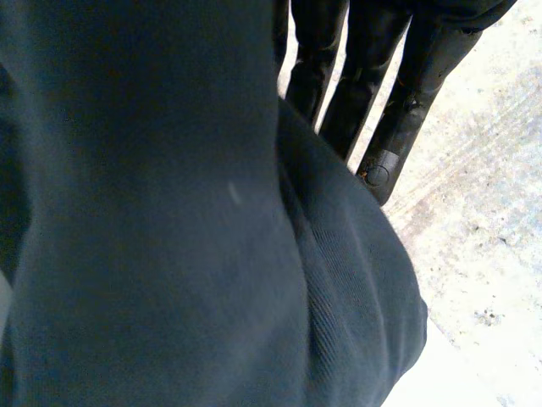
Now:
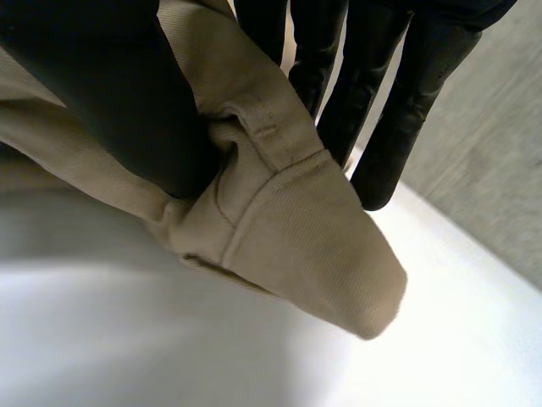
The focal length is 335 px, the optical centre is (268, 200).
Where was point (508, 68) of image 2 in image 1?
[465, 132]
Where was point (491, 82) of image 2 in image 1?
[448, 141]
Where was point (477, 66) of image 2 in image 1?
[438, 122]
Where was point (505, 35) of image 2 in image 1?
[467, 100]
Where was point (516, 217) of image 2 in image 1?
[447, 276]
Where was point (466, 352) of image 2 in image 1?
out of view
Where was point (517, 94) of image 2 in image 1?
[469, 159]
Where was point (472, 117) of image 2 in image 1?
[426, 170]
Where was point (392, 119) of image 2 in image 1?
on the gripper
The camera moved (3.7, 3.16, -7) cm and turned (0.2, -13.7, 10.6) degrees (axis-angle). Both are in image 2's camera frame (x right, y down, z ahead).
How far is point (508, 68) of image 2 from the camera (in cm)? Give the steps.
Same point in image 1: (465, 132)
Lens distortion: small
Without the rotation = (465, 132) rotated by (-0.2, 13.7, -10.6) degrees = (572, 70)
Shift in x = 572 - 508 = 64 px
Pixels from centre = 572 - 268 = 304 px
Depth = (focal length * move right - pixels from centre * move ahead) / shift = (335 * 3.7 - 304 * (-7)) / 64 = (1239.5 - (-2128)) / 64 = 3367.5 / 64 = 52.6 cm
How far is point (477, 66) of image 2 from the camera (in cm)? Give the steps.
Same point in image 1: (438, 122)
Lens distortion: small
Without the rotation = (438, 122) rotated by (-0.2, 13.7, -10.6) degrees = (533, 67)
Shift in x = 533 - 477 = 56 px
Pixels from centre = 533 - 268 = 265 px
Depth = (focal length * move right - pixels from centre * move ahead) / shift = (335 * 3.7 - 265 * (-7)) / 56 = (1239.5 - (-1855)) / 56 = 3094.5 / 56 = 55.3 cm
